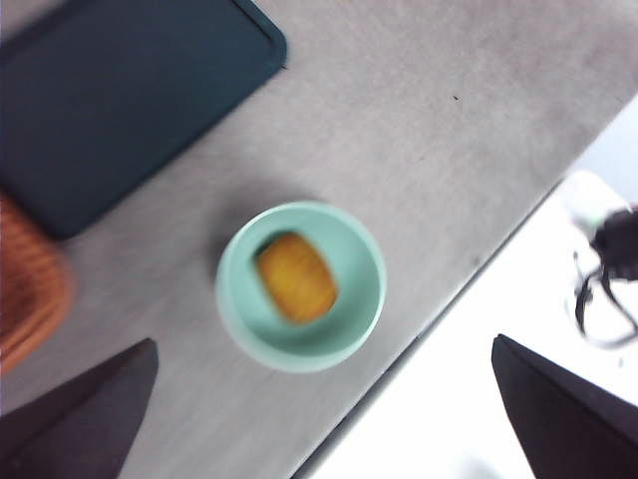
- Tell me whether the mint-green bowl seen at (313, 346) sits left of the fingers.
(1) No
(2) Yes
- 2
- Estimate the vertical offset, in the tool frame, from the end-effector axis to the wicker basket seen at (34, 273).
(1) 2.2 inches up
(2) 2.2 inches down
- 2
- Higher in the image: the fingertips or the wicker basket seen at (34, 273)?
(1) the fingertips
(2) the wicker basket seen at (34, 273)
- 2
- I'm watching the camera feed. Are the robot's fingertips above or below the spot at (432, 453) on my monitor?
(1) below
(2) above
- 2
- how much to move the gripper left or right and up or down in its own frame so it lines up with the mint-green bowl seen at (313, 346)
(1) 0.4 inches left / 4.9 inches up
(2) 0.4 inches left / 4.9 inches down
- 2
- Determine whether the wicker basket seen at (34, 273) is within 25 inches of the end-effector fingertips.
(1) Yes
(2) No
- 1
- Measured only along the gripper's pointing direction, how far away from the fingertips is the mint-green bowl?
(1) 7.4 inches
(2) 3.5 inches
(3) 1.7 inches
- 1
